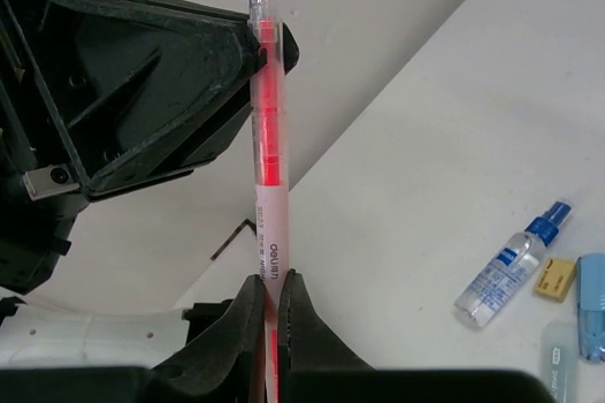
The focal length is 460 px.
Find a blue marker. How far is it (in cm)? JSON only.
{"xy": [597, 267], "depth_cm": 34.9}
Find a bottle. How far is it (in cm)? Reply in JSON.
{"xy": [507, 271], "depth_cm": 38.1}
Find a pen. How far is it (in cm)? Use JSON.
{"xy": [267, 83], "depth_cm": 12.3}
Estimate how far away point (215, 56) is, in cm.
12.2
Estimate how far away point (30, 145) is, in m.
0.16
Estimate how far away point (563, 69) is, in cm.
47.7
